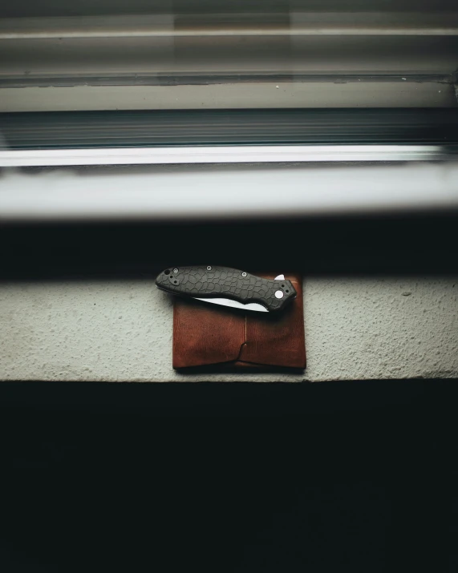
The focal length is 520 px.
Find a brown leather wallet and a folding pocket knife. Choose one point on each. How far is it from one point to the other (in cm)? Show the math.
Brown leather wallet: at (239, 335), depth: about 41.8 cm
Folding pocket knife: at (228, 287), depth: about 41.3 cm
Gap in the image plane: about 4.0 cm
Depth gap = 41.8 - 41.3 = 0.5 cm
Total distance = sqrt(gap in the image plane^2 + depth gap^2) = sqrt(4.0^2 + 0.5^2) = 4.0 cm
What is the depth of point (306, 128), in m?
0.365
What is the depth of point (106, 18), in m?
0.328
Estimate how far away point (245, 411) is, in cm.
53.4
